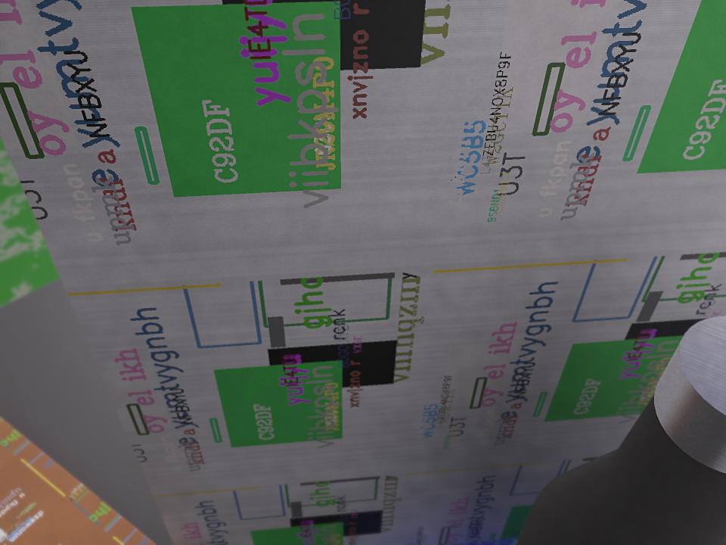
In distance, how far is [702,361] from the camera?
145mm

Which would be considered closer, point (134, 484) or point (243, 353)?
point (243, 353)

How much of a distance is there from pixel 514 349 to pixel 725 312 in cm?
7.2

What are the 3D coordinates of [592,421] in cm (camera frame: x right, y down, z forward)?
(9.3, 6.0, 27.7)

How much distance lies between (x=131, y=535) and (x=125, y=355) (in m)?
0.138

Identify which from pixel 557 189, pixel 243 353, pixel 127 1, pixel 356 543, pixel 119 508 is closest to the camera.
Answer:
pixel 127 1

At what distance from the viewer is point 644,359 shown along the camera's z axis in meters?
0.249

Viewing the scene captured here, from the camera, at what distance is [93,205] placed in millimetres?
174

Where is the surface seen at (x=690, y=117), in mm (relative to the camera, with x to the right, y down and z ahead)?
(83, -39, 174)

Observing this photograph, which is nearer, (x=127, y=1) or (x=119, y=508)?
(x=127, y=1)

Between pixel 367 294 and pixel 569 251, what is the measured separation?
2.43 inches

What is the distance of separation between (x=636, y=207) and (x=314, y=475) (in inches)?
6.61

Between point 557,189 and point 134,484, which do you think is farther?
point 134,484

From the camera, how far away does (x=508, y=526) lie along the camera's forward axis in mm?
341

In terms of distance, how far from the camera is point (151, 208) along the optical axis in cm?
17.7

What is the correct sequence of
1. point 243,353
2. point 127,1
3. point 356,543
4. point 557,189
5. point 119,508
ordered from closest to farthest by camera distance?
point 127,1
point 557,189
point 243,353
point 356,543
point 119,508

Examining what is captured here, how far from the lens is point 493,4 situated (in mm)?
148

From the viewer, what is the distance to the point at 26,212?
168.5cm

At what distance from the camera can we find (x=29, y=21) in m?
0.140

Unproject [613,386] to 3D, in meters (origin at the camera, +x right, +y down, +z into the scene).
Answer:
(0.095, 0.043, 0.260)

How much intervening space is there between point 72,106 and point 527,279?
0.135 m

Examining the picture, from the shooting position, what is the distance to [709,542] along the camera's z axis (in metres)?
0.167

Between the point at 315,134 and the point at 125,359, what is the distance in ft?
0.337
